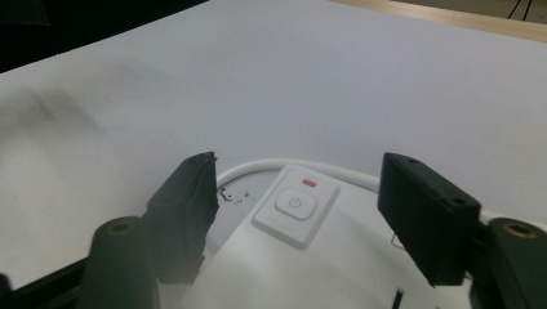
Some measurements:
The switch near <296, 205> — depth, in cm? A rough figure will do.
Around 13 centimetres
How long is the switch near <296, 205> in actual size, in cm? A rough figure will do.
Around 2 centimetres
